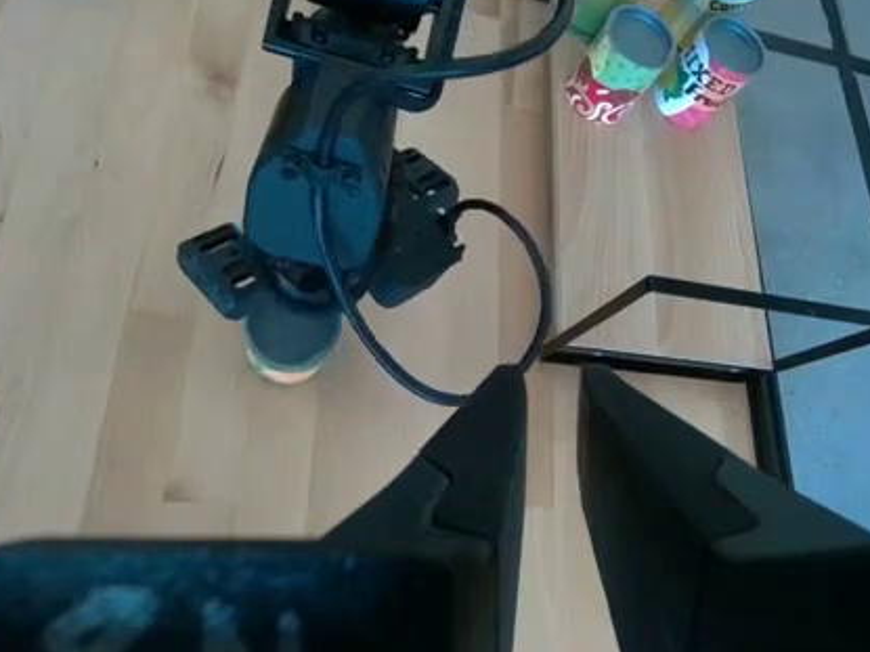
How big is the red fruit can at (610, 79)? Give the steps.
Real size ≈ 10.5 cm
Edge pixels: (585, 118), (655, 13)
Apparent size = √((655 - 585)² + (118 - 13)²) = 126 px
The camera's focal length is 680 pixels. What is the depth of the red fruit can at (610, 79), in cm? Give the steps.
Distance from the camera = focal length × real size / apparent size = 680 × 10.5 / 126 = 56.7 cm
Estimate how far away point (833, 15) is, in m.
2.335
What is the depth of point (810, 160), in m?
2.033
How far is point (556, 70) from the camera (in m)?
0.646
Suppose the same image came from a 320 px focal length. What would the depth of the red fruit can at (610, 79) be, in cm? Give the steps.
Distance from the camera = focal length × real size / apparent size = 320 × 10.5 / 126 = 26.7 cm
